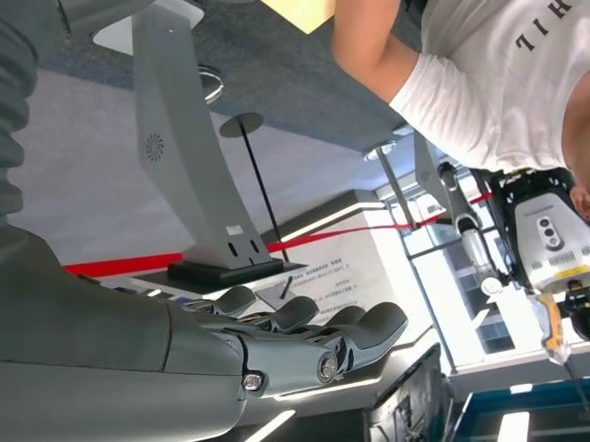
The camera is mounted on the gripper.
Where along the depth axis is the spot at pixel (x=542, y=103), counting from the camera? A rough figure will do. Tell me briefly.
Answer:
Roughly 660 millimetres from the viewpoint.
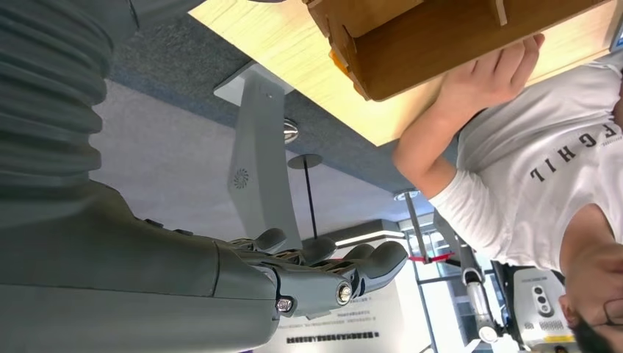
Where along the depth axis is the spot at pixel (x=410, y=57), counting from the camera? A rough figure will do. Tell me briefly.
Answer:
Roughly 230 millimetres from the viewpoint.
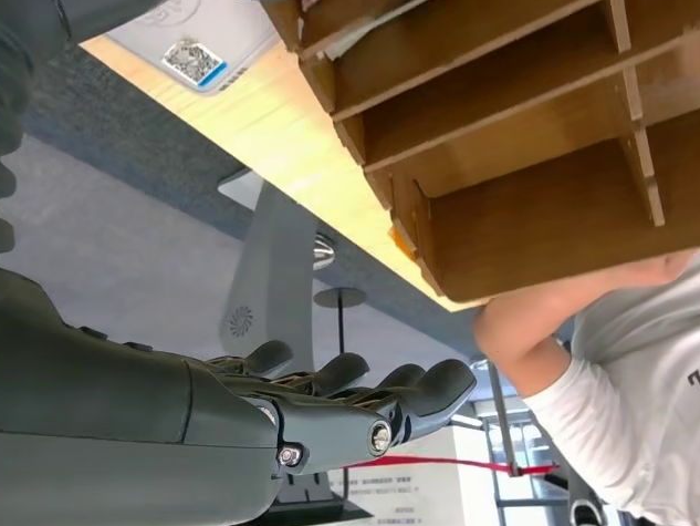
Where along the depth axis is the spot at pixel (x=530, y=78), counting from the camera? A rough figure will do. Tell me briefly.
Answer:
Roughly 176 millimetres from the viewpoint.
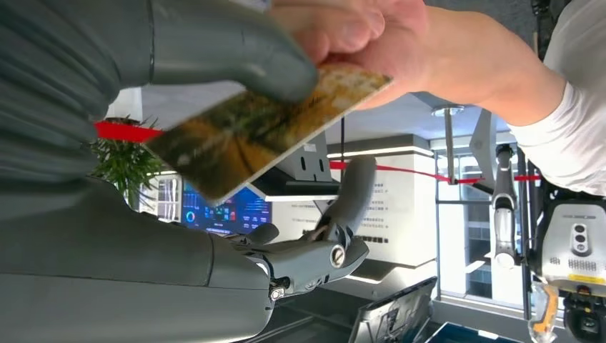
Where along the depth axis is the spot at pixel (x=508, y=161), counting from the camera? A rough figure will do. Tell me briefly.
Answer:
Roughly 1580 millimetres from the viewpoint.
